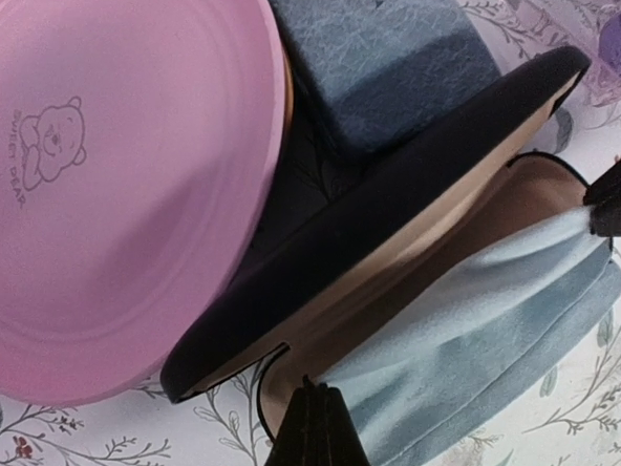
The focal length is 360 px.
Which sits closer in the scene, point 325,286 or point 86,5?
point 325,286

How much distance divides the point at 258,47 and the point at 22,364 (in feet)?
0.47

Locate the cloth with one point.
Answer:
[487,320]

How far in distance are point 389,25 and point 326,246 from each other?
0.08m

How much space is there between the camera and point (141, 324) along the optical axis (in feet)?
0.36

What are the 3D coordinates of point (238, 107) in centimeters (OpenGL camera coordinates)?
(-2.4, 4.1, -11.2)

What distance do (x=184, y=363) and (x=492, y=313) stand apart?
8.6cm

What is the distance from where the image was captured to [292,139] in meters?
0.14

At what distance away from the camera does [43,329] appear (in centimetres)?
11.3

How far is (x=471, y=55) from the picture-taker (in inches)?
4.12

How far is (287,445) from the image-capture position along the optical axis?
0.216 feet

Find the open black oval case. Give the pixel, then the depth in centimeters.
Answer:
[403,184], 6.8 centimeters

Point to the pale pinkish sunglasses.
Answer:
[617,39]

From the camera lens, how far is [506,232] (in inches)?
5.16

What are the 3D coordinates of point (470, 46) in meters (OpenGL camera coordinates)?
(0.056, 0.065, -0.105)

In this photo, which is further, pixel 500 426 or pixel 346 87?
pixel 500 426

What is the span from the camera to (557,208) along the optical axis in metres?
0.12

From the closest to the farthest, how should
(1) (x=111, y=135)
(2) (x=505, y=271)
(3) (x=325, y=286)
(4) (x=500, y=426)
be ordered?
1. (3) (x=325, y=286)
2. (2) (x=505, y=271)
3. (1) (x=111, y=135)
4. (4) (x=500, y=426)

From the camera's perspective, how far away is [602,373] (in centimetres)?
14.1

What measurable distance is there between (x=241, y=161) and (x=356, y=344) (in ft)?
0.25
